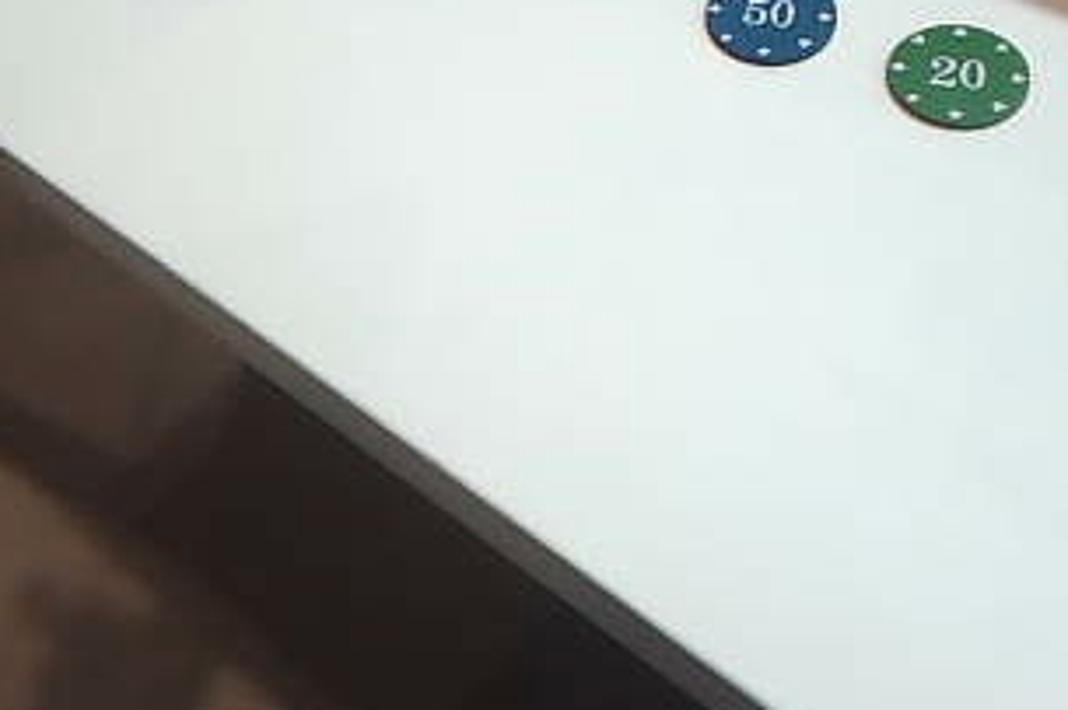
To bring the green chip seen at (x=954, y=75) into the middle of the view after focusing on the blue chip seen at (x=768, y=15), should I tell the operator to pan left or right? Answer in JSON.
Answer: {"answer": "right"}
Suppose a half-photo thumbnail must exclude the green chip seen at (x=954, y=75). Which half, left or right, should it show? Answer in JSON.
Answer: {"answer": "left"}
